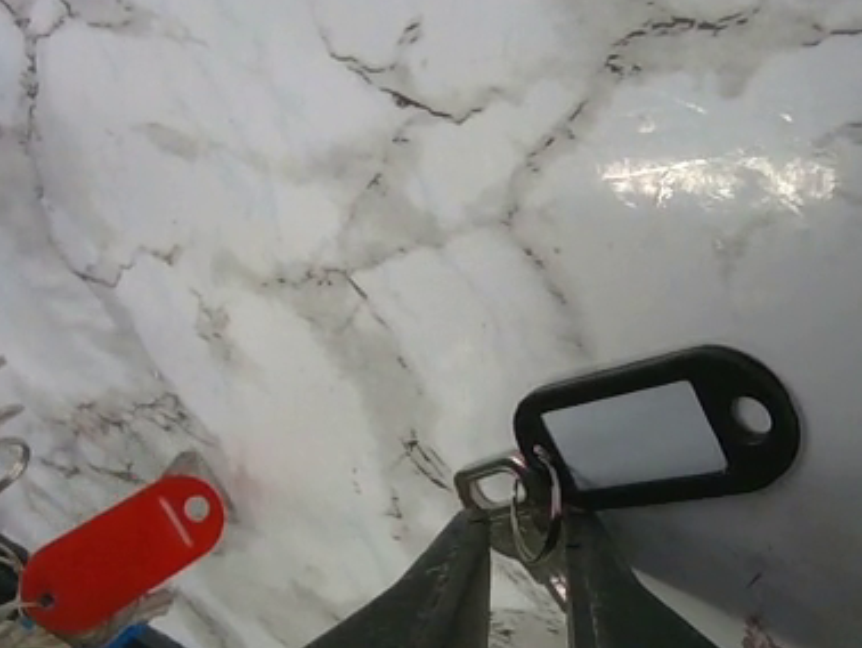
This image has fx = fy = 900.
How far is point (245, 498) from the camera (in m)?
0.225
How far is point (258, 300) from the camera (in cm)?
17.7
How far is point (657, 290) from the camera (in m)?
0.119
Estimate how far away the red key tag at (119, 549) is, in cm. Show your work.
True size ≈ 2.1 cm
Endpoints: (98, 514), (145, 592)
Apparent size = √((145 - 98)² + (592 - 514)²) = 91 px
Distance from the camera = focal length · true size / apparent size = 900 · 2.1 / 91 = 20.8 cm
